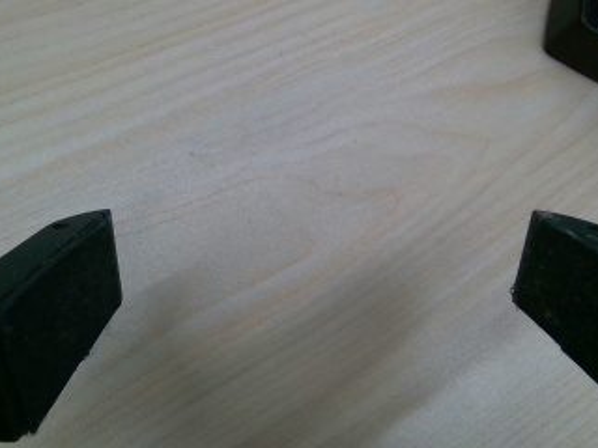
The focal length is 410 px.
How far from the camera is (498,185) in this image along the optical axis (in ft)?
0.437

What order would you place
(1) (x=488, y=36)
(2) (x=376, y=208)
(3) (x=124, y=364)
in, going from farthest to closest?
1. (1) (x=488, y=36)
2. (2) (x=376, y=208)
3. (3) (x=124, y=364)

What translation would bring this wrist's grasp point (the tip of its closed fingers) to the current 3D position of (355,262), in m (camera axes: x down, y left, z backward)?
(0.009, -0.010, -0.009)

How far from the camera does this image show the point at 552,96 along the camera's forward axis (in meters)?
0.146

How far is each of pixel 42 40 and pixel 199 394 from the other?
12.3cm

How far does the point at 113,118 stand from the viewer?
0.125m

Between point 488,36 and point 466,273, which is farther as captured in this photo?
point 488,36

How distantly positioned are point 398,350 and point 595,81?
12.4cm

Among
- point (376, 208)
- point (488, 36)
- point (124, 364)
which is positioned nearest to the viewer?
point (124, 364)

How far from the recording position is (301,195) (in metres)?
0.125

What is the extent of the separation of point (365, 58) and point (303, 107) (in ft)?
0.098

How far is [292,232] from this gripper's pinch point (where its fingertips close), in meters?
0.013

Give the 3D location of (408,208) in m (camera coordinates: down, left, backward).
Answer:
(-0.005, -0.034, -0.128)

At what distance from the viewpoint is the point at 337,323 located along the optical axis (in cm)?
11.5

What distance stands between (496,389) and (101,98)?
0.483 ft

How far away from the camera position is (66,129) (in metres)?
0.123

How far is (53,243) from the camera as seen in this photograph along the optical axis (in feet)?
0.228

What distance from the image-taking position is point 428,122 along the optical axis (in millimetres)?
137

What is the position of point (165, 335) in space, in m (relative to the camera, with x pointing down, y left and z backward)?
(0.030, 0.036, -0.110)

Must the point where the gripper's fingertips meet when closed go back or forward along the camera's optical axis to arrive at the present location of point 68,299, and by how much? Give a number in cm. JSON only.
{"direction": "back", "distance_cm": 4.3}

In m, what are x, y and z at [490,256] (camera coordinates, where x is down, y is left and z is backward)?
(0.010, -0.059, -0.126)

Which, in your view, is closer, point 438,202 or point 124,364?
point 124,364

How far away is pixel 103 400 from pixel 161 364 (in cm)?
1.7

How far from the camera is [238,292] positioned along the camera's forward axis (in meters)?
0.115

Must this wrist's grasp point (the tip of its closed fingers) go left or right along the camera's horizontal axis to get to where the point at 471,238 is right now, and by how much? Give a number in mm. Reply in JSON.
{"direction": "right", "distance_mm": 46}

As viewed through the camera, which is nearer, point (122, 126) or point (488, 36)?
point (122, 126)

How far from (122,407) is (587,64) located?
0.187 meters
